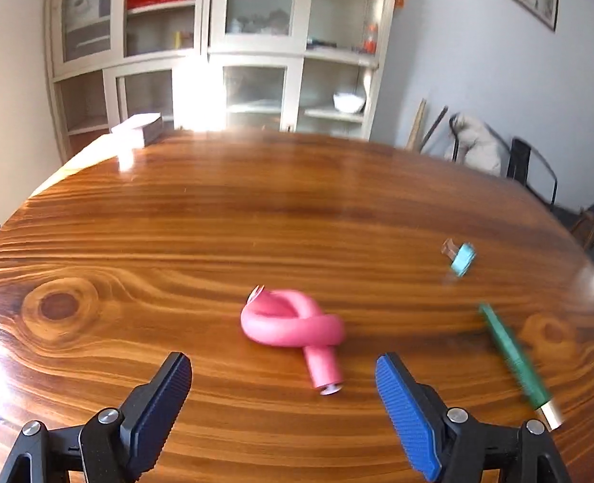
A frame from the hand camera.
Input: Is the spot at pixel x=476, y=203 nearer the camera than the spot at pixel x=342, y=278 is? Write 1 for yes and 0 for no.
Output: 0
Input: the wooden table near x=183, y=227 or the spot at pixel x=285, y=185 nearer to camera
Output: the wooden table near x=183, y=227
Input: Distance of the spot at pixel x=200, y=376 from the lens? (in centimetres)
Output: 15.5cm
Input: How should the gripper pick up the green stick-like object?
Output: Close the fingers gently across its narrow width, near the middle.
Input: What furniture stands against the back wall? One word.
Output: Cabinet
Input: Find the real distance, not the image one, between the wooden table near x=183, y=227 and the spot at pixel x=342, y=278. (in centimetres)
Output: 15.5cm
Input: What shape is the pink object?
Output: A tube bent into a loop or knot
